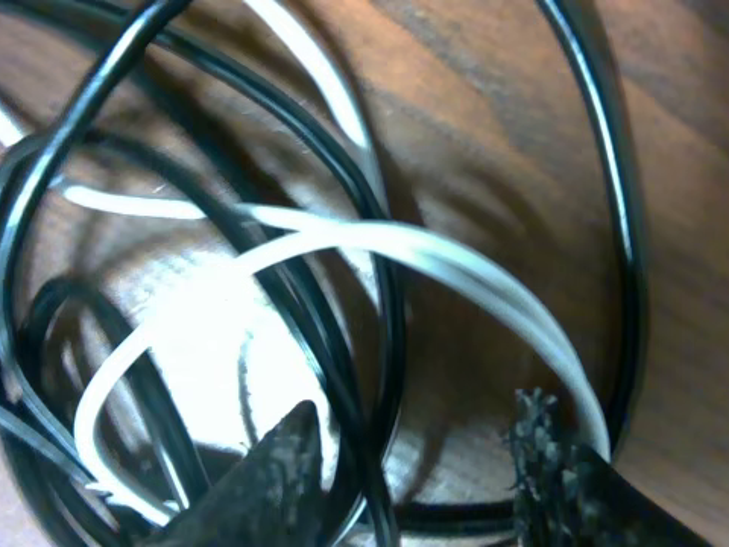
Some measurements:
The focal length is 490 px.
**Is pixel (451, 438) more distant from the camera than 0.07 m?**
Yes.

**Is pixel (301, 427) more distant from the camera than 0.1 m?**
No.

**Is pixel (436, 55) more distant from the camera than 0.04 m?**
Yes.

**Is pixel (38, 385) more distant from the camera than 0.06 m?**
Yes.

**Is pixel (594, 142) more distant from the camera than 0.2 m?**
No.

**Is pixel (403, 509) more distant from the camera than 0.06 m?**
Yes.

